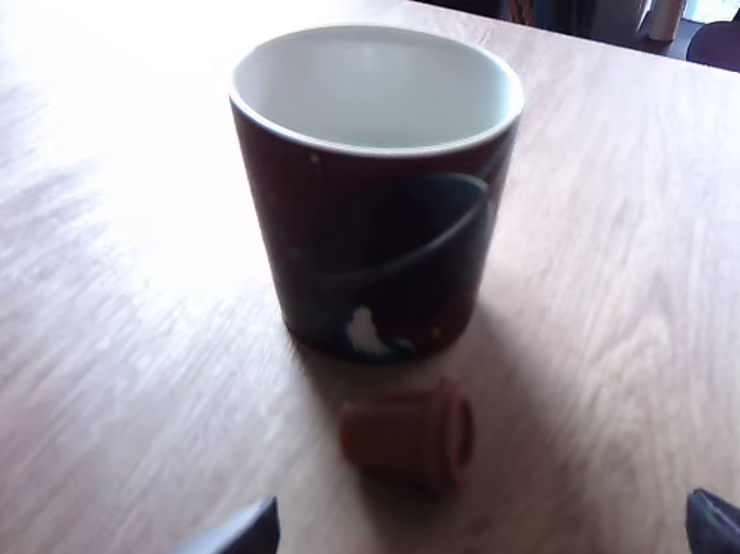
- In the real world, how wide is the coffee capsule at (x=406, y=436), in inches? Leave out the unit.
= 1.4
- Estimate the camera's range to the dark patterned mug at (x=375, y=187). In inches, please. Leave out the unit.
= 6.7
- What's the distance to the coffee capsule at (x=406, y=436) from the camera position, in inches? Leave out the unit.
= 6.9
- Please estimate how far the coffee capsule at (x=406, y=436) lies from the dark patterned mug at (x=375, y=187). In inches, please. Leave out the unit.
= 2.5
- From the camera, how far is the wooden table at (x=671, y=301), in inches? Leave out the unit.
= 10.2
